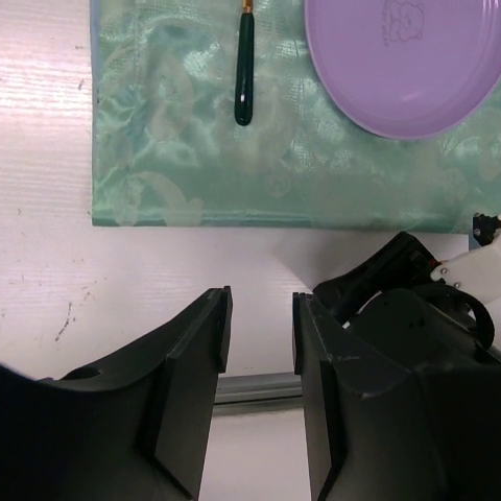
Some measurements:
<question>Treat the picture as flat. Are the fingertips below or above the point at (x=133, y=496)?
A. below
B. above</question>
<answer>B.</answer>
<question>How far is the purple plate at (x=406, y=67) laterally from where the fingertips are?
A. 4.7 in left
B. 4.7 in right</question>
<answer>B.</answer>
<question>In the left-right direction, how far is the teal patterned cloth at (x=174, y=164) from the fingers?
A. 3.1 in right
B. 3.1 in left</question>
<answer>B.</answer>
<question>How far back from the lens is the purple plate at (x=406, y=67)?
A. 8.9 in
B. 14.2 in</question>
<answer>B.</answer>
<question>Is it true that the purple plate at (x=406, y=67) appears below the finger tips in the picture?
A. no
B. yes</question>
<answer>A.</answer>
